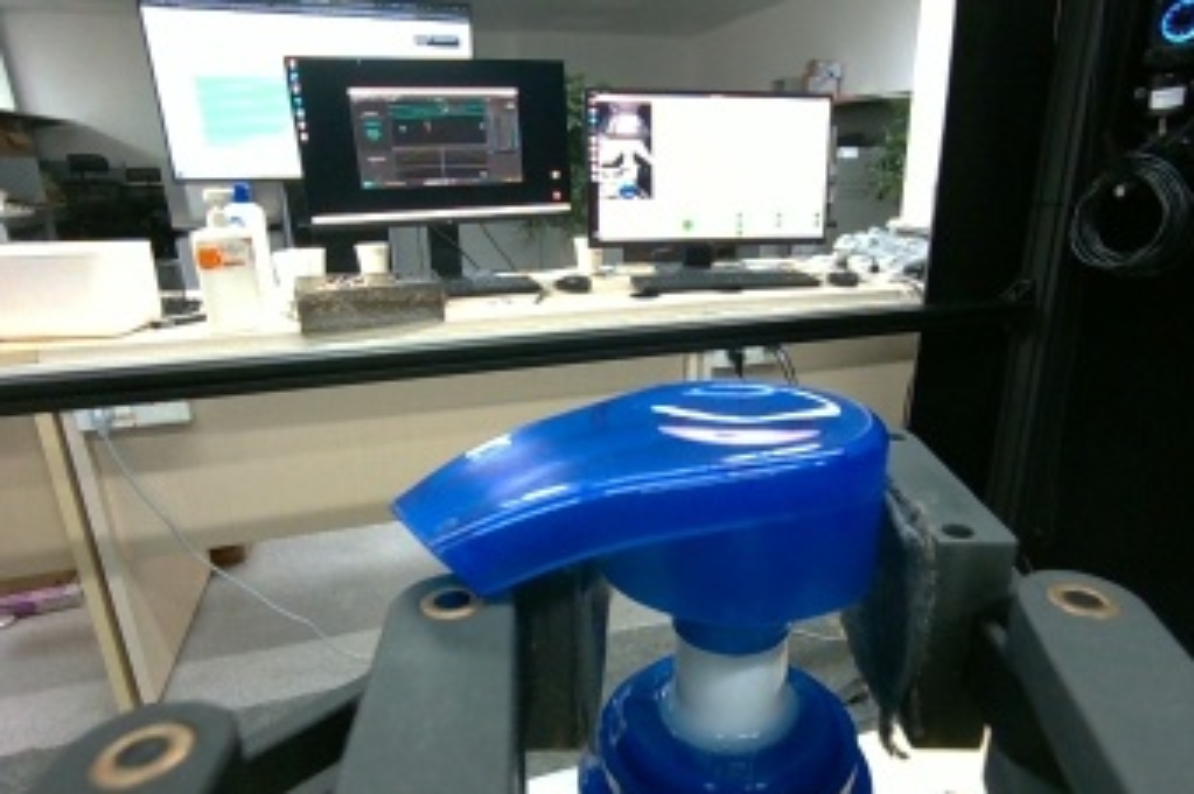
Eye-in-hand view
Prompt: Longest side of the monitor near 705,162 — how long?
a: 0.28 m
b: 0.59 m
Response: b

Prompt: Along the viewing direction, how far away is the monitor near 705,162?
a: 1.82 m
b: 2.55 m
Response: a

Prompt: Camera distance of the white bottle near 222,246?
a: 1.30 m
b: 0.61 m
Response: a

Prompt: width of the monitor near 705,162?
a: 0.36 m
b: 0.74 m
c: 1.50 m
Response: a

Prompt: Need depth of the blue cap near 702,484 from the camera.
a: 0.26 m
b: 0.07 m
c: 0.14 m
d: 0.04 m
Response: b

